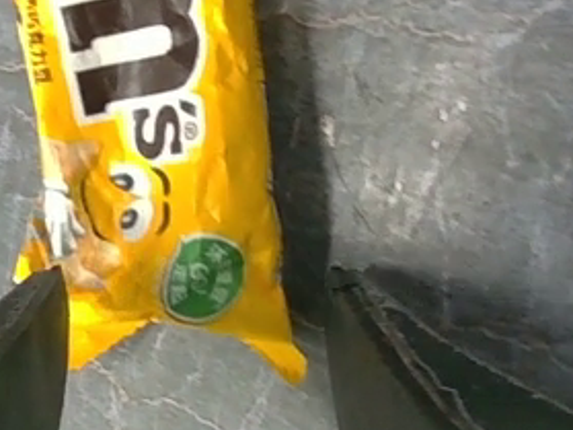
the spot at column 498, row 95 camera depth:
14.1 cm
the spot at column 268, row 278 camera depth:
14.9 cm
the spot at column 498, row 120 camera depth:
14.1 cm
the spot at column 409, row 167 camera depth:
14.8 cm
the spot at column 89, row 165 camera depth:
15.1 cm
